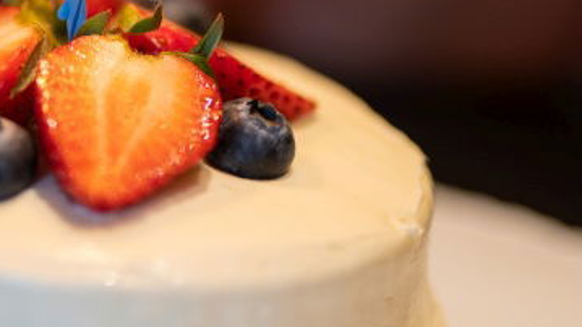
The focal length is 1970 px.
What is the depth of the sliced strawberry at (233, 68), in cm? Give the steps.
Edges: (148, 31), (298, 120)
True size ≈ 3.0 cm
Size in the image = √((298 - 148)² + (120 - 31)²) = 174 px
Depth = focal length · true size / size in the image = 1970 · 3.0 / 174 = 34.0 cm
